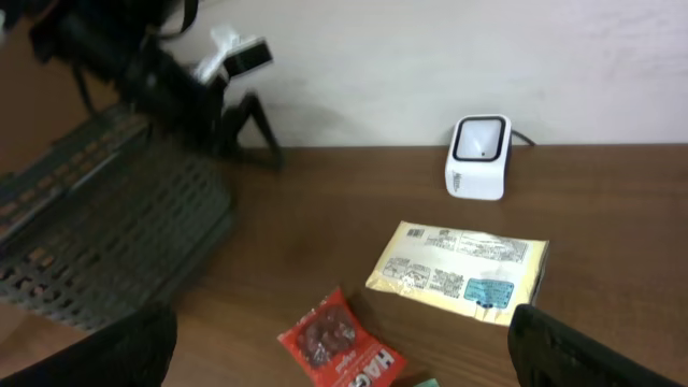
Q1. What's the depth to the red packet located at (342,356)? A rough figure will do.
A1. 43 cm

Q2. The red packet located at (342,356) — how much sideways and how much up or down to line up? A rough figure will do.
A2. 0 cm to the right, 29 cm down

